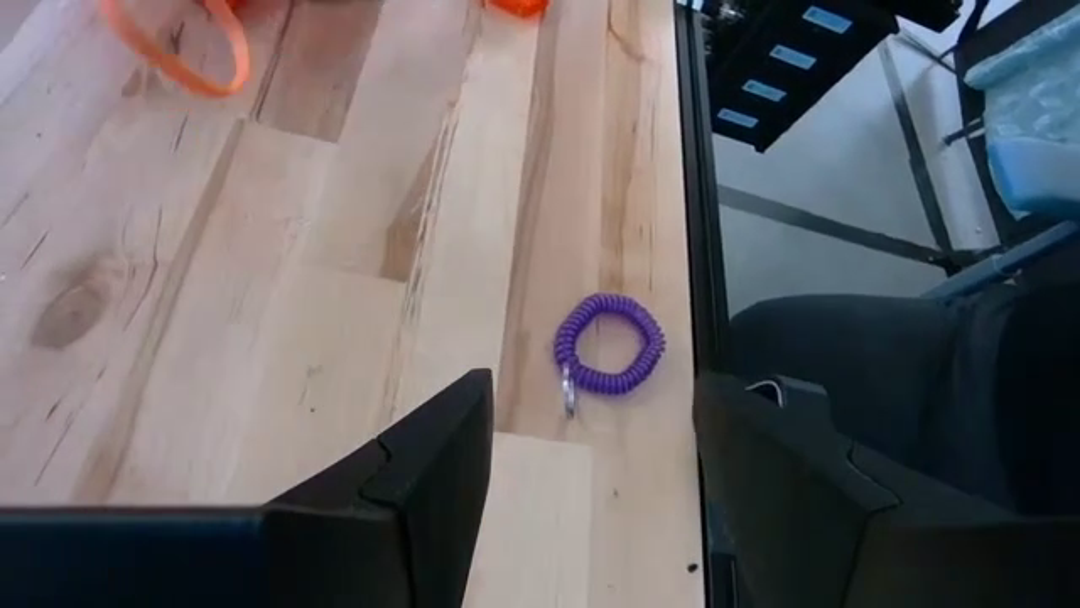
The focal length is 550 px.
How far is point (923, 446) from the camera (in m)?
0.586
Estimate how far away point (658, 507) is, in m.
0.227
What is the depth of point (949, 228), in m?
1.805
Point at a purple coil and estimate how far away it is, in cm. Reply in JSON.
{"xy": [594, 380], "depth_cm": 23.6}
